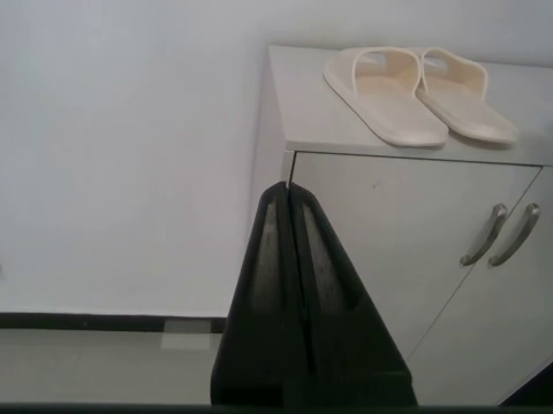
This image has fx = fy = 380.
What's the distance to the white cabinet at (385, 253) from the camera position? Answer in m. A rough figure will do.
about 0.47 m
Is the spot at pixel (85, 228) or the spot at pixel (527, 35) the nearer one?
the spot at pixel (527, 35)
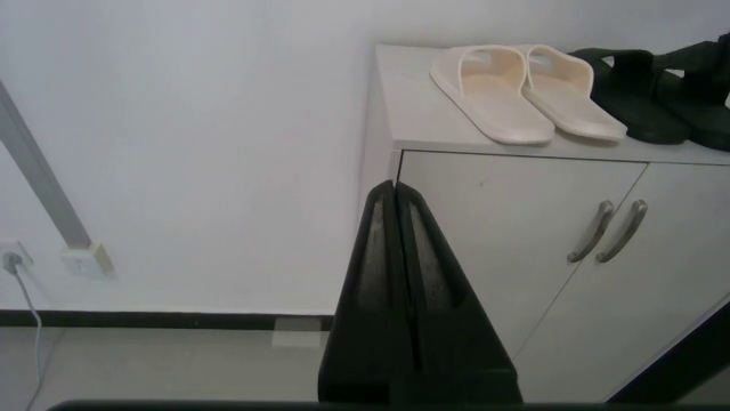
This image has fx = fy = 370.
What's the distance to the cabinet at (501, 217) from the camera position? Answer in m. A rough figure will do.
about 0.42 m
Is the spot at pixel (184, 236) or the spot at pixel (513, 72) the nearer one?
the spot at pixel (513, 72)
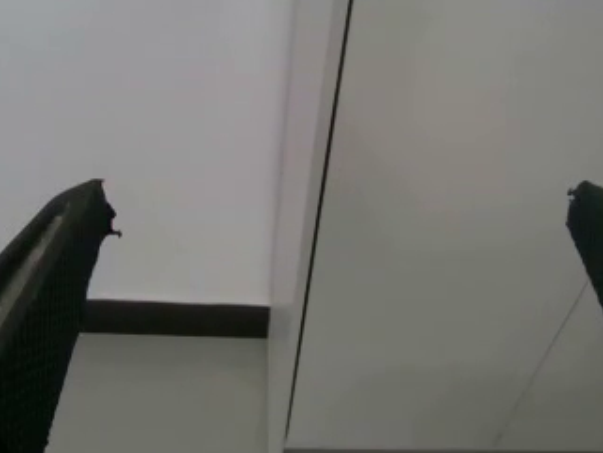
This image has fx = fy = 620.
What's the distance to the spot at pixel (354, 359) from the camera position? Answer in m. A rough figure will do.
about 0.63 m
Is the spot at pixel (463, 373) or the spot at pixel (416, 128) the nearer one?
the spot at pixel (416, 128)
